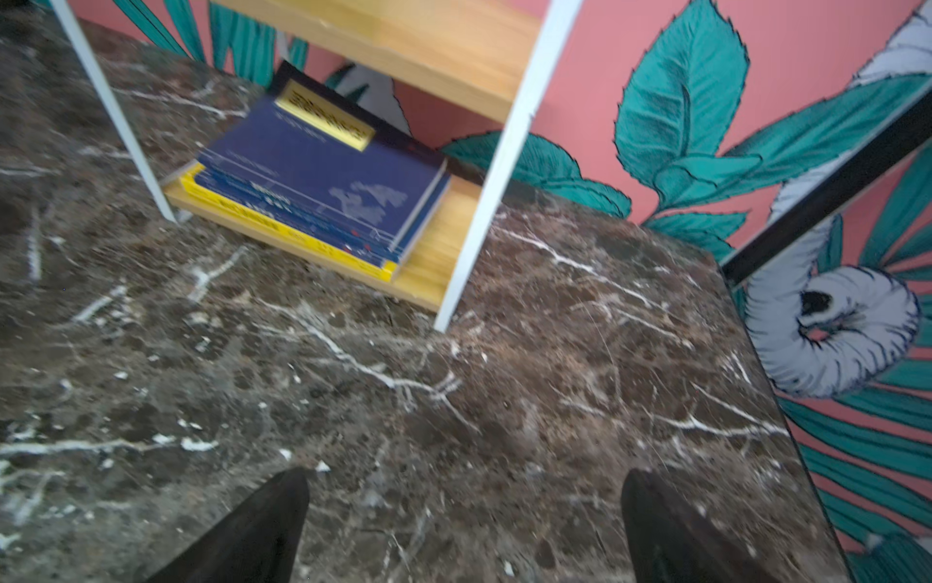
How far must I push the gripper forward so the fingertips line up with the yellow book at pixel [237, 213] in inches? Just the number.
9.7
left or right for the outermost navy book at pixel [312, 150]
left
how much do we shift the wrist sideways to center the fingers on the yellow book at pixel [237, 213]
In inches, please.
8.0 to the left
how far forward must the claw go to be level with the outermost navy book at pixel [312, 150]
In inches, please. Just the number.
11.0
